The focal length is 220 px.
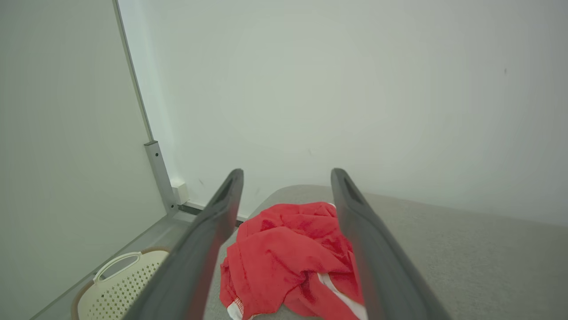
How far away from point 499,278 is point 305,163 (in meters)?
0.460

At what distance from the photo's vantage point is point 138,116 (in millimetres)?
704

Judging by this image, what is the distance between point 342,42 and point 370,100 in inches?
5.87

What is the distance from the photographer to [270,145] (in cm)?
66.2

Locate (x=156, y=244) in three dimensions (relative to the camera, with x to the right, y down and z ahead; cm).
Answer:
(-49.0, 28.6, 81.6)

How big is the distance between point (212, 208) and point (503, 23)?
606 mm

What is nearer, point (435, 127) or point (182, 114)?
point (435, 127)

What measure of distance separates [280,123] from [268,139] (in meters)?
0.064

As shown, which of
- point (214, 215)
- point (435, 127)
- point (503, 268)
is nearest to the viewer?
point (214, 215)

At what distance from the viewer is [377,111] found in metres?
0.517

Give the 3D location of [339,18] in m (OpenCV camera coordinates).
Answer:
(0.126, -0.343, 0.484)

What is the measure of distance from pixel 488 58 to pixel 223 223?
586 millimetres

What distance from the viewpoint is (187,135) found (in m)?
0.784

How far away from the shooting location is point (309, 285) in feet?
0.767

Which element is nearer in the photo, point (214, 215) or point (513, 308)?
point (214, 215)

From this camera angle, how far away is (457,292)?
24.3cm

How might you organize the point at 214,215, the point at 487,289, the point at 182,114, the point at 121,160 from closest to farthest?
1. the point at 214,215
2. the point at 487,289
3. the point at 121,160
4. the point at 182,114

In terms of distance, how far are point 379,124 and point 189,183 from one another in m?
0.719

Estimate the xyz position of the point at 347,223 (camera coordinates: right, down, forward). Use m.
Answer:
(0.025, 0.021, 0.086)

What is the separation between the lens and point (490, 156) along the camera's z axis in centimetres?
45.7

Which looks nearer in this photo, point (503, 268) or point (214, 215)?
point (214, 215)

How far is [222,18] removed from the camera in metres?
0.589

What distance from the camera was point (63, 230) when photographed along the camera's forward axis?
21.80 inches
